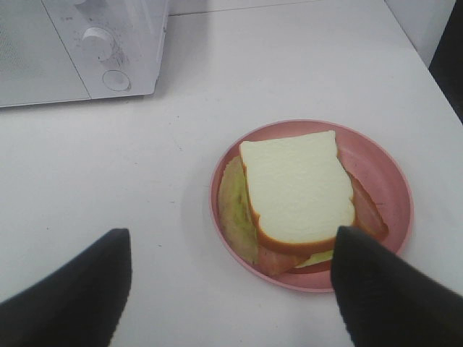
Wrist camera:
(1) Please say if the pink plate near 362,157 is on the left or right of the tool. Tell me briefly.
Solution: My answer: right.
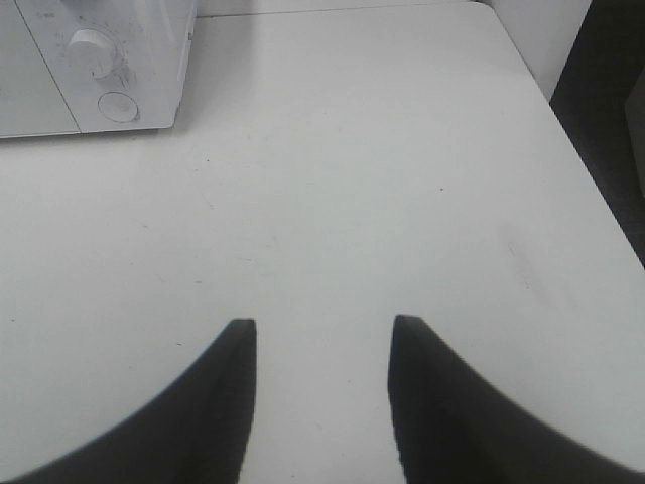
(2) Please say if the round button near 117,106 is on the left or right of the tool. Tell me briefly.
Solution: My answer: left.
